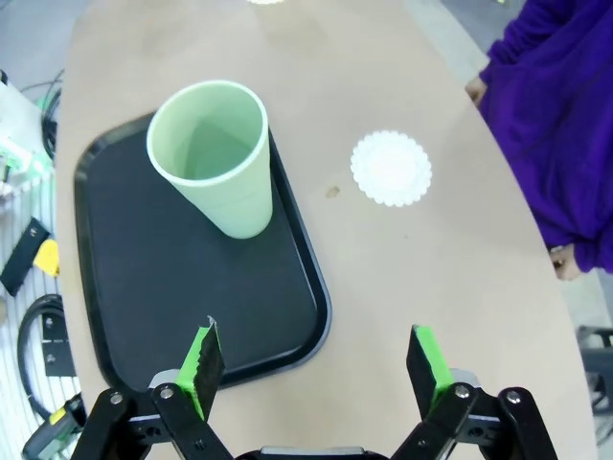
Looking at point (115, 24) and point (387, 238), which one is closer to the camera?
point (387, 238)

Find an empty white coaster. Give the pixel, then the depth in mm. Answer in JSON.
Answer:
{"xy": [390, 167], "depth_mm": 392}

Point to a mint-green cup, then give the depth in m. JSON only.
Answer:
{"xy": [215, 153], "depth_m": 0.320}

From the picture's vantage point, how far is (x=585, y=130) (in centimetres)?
36.9

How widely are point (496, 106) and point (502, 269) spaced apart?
1.147 ft

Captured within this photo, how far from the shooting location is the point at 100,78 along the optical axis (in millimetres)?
438

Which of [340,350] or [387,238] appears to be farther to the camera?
[387,238]

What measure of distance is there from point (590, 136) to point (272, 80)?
45.9 cm

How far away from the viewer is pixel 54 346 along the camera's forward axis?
0.454m

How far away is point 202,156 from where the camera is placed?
309 millimetres

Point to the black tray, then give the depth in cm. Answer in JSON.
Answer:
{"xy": [192, 288], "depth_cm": 35.0}

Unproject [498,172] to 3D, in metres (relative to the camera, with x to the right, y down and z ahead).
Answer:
(0.243, -0.088, 0.396)

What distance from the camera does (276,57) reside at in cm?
43.9

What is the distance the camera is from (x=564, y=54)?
38.1 centimetres

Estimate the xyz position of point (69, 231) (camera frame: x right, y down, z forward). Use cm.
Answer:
(-30.3, -1.3, 36.7)

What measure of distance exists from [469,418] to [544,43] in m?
0.611

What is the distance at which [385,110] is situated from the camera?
415mm

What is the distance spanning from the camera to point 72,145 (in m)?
0.405

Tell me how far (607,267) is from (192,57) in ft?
2.392

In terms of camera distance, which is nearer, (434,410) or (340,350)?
(434,410)
